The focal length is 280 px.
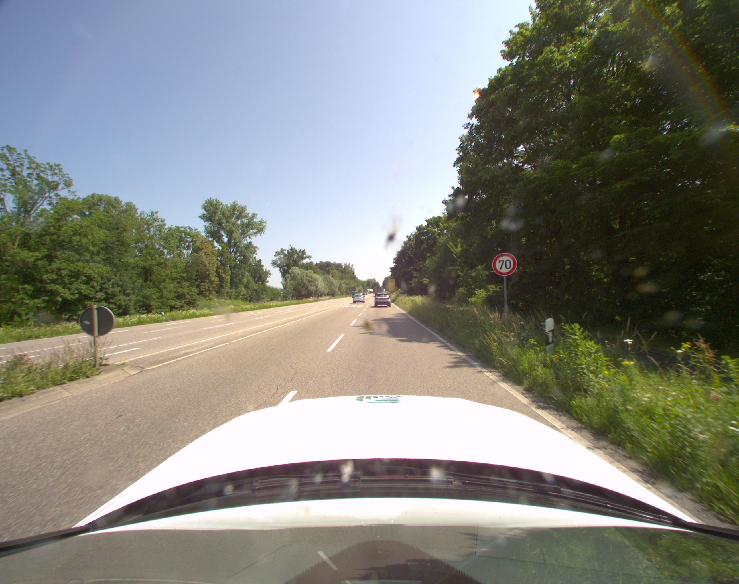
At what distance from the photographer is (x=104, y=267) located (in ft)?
107

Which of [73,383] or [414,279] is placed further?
[414,279]

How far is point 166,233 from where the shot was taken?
129 feet

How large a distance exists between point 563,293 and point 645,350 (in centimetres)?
823

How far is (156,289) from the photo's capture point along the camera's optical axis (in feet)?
140

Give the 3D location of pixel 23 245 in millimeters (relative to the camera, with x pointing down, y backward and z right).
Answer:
(-4107, -25395, -32221)

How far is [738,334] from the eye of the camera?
7.09m

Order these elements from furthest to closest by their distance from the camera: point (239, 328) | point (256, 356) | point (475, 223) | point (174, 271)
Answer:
point (174, 271)
point (239, 328)
point (475, 223)
point (256, 356)

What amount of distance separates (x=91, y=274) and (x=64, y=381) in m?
33.7

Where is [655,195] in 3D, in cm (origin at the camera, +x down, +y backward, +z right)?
(-231, -684, 694)

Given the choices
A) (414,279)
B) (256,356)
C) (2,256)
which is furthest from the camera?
(414,279)

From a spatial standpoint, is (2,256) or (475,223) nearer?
(475,223)

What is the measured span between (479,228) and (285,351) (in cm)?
914

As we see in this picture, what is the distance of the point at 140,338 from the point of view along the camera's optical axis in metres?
13.3

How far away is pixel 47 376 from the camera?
4484mm

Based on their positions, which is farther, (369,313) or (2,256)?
(2,256)

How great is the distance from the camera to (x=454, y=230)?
42.0ft

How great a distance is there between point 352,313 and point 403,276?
5708cm

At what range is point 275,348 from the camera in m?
8.02

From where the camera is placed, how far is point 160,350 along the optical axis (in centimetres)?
851

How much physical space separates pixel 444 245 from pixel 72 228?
39.6 metres

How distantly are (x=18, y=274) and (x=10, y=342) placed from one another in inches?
618

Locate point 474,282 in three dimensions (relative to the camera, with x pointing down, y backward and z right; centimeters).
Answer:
(-90, -3021, 1091)
